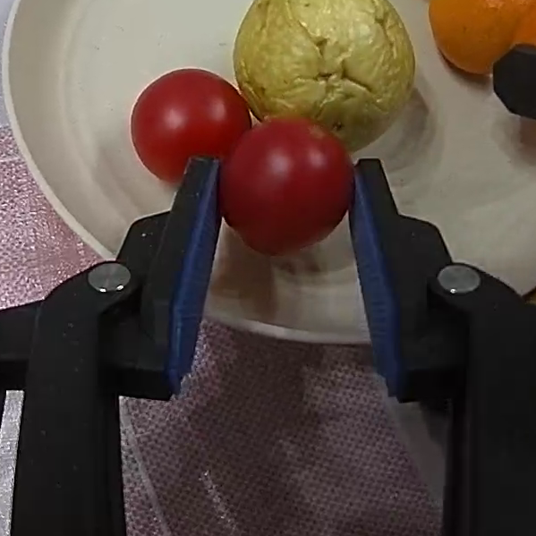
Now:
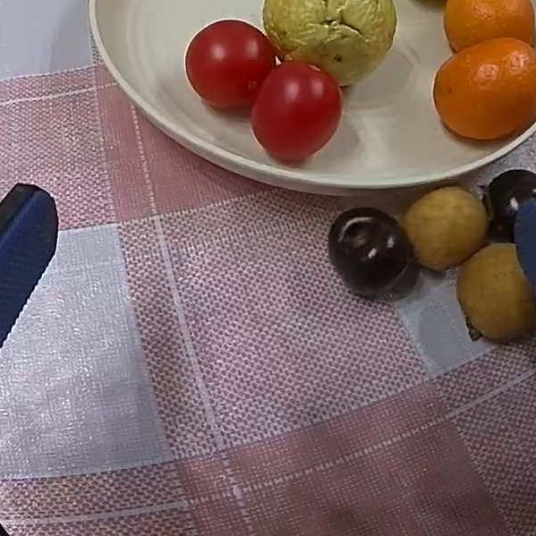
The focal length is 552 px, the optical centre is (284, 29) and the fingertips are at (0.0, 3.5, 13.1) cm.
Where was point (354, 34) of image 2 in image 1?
[362, 92]
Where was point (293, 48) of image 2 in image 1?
[275, 111]
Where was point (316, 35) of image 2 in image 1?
[308, 95]
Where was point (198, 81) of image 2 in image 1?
[147, 154]
